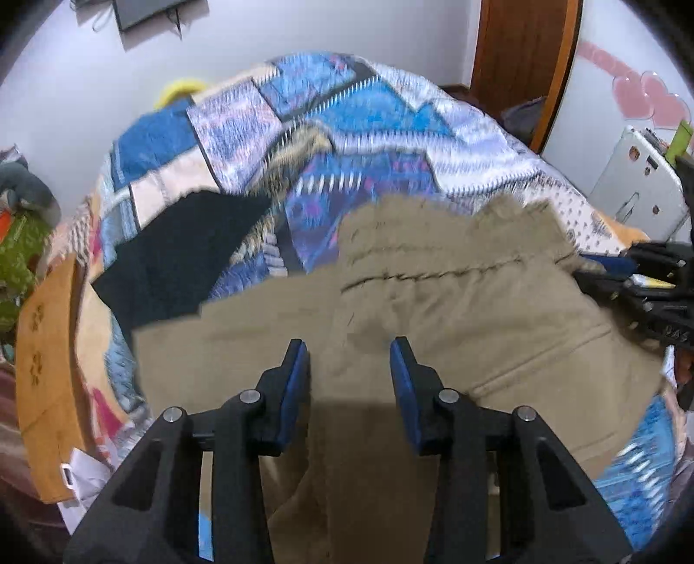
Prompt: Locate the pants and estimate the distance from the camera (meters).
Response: (434, 313), 0.122 meters

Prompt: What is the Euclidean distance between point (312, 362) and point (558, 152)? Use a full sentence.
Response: A string stretched from point (312, 362) to point (558, 152) would measure 1.492 meters.

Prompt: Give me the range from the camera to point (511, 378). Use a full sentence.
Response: The z-distance from the camera to point (511, 378) is 0.098 meters.

